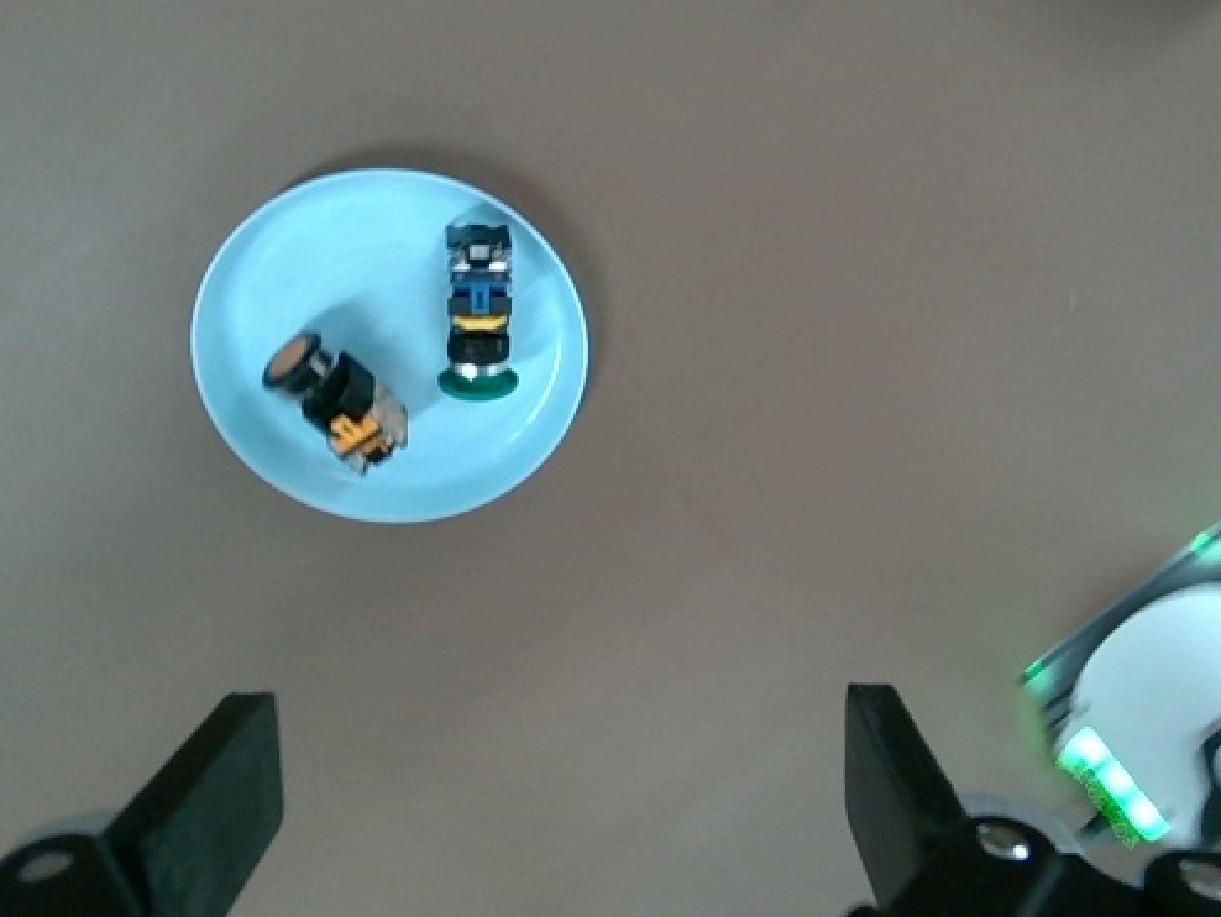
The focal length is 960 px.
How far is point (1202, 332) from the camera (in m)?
0.541
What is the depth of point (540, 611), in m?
0.555
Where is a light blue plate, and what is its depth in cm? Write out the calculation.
Pixel: (342, 258)
Edge pixels: (194, 344), (587, 344)
Size in pixels = 587 − 194 = 393 px
Physical size ≈ 18.4 cm
Depth = focal length × physical size ÷ size in pixels = 960 × 18.4 ÷ 393 = 44.9 cm
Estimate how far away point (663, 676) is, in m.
0.589
